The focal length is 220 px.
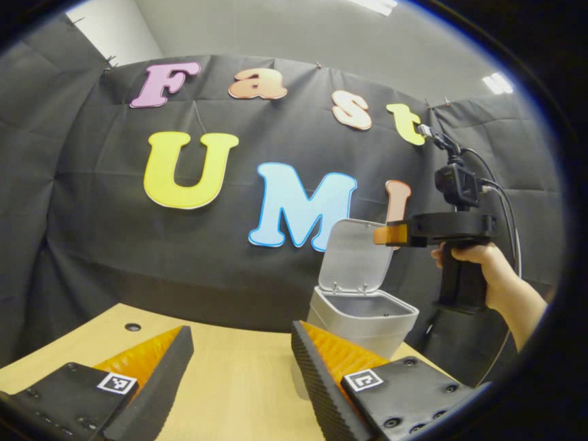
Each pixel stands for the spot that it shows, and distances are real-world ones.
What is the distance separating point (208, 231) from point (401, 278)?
0.632 m

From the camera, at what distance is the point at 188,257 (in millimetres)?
507

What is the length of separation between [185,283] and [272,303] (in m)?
0.253

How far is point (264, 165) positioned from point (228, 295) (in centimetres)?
40.6

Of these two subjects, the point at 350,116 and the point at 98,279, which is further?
the point at 350,116

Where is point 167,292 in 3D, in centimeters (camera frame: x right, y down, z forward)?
(-34.1, 23.0, 49.4)

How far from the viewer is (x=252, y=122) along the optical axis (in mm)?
547

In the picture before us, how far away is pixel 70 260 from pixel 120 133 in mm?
494

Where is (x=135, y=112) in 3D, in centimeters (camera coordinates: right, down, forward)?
(-45.4, -39.8, 46.0)

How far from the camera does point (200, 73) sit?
51.2cm

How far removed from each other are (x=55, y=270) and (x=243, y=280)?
0.663m

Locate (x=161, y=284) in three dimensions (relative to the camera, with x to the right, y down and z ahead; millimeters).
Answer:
(-354, 202, 490)

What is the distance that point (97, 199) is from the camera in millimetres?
432

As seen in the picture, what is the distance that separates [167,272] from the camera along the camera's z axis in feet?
1.612

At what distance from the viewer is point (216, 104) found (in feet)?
1.705

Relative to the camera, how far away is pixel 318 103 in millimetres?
590

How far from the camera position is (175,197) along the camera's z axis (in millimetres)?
492

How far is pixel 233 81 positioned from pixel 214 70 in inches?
3.60

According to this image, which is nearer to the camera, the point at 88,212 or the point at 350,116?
the point at 88,212

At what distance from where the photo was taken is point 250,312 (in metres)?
0.559
